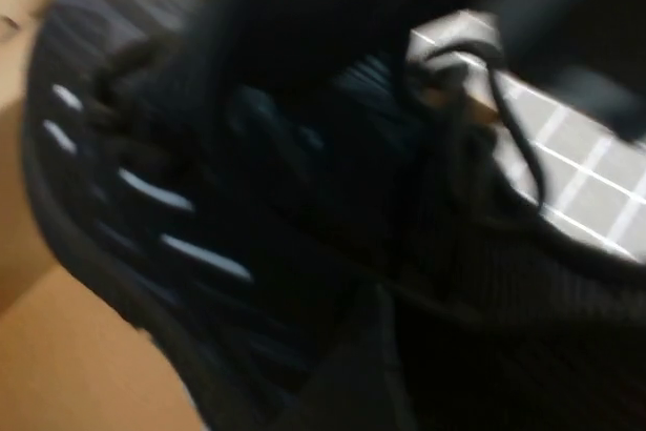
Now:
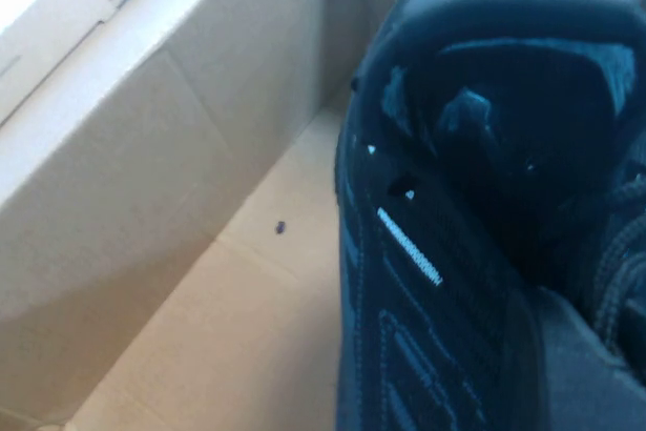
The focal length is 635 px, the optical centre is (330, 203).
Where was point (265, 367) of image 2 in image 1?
[85, 376]
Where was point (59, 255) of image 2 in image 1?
out of view
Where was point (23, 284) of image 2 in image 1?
out of view
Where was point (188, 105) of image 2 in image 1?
hidden
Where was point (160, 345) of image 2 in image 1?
out of view
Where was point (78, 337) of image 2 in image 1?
out of view
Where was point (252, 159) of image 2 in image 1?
hidden
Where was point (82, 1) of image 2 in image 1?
out of view
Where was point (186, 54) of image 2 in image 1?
hidden
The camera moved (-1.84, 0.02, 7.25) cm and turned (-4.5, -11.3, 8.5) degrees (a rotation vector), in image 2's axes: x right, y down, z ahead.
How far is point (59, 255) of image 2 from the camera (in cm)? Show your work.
Same point in image 1: out of view, so can't triangulate
Depth by eye ≈ 29.0 cm
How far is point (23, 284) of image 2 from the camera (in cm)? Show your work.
Same point in image 1: out of view, so can't triangulate
Depth by eye ≈ 28.1 cm
